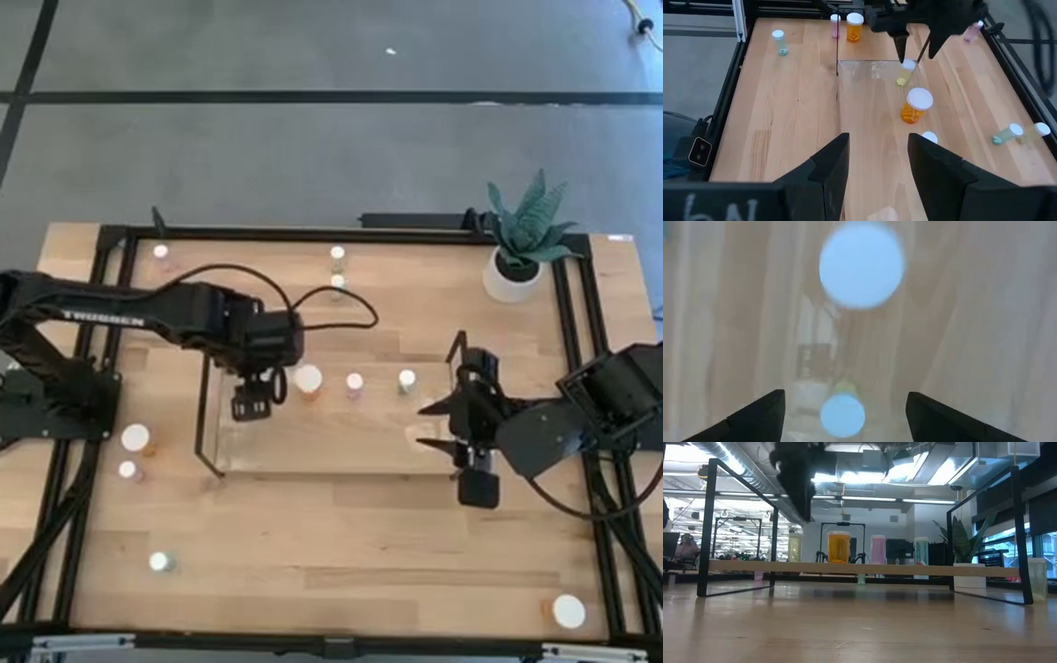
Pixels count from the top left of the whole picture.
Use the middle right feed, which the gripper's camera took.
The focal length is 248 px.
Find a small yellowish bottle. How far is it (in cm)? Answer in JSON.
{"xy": [844, 414], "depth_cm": 14.4}
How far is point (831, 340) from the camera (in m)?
0.20
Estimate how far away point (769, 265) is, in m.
0.24
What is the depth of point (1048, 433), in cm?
23.6
